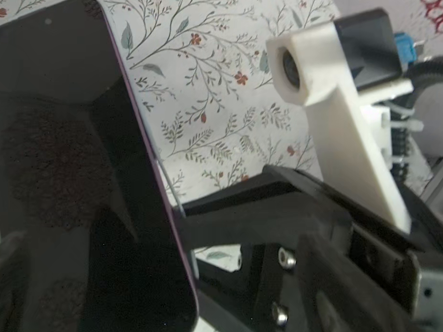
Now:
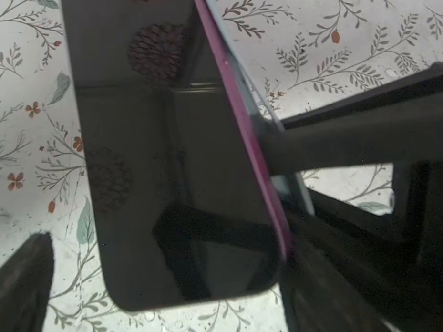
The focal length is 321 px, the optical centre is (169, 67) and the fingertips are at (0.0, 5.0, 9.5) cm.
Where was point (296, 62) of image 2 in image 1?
[175, 135]
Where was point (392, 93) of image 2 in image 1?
[247, 191]
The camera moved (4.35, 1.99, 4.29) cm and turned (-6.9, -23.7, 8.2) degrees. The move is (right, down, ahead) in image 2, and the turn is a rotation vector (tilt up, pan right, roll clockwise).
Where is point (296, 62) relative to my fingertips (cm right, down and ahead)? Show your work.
Match in image 1: (175, 135)
Lens distortion: small
With the camera's turn undone = (175, 135) rotated by (6.9, 23.7, -8.2) degrees = (323, 88)
Shift in x = 323 - 296 = 27 px
Pixels from centre = 323 - 169 = 154 px
Depth = (focal length * move right - pixels from centre * move ahead) / shift = (321 * 4.35 - 154 * 4.29) / 27 = (1396.35 - 660.66) / 27 = 735.69 / 27 = 27.2 cm
Right of the camera = (x - centre x) * depth / focal length = (296 - 169) * 27.2 / 321 = 10.8 cm
Down from the camera = (y - centre y) * depth / focal length = (62 - 67) * 27.2 / 321 = -0.4 cm
Offset = (right, down, depth) - fingertips = (10.8, -0.4, 27.2) - (0.0, 5.0, 9.5) = (10.8, -5.4, 17.7) cm
Would closing now pinch that exact spot? no
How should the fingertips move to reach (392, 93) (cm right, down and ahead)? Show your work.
Match in image 1: (247, 191)
Lens distortion: small, but non-square pixels can throw off triangulation
Depth ≈ 9.1 cm
Right of the camera = (x - centre x) * depth / focal length = (392 - 169) * 9.1 / 321 = 6.3 cm
Down from the camera = (y - centre y) * depth / focal length = (93 - 67) * 9.1 / 321 = 0.7 cm
Offset = (right, down, depth) - fingertips = (6.3, 0.7, 9.1) - (0.0, 5.0, 9.5) = (6.3, -4.3, -0.4) cm
Would closing now pinch that exact spot? no
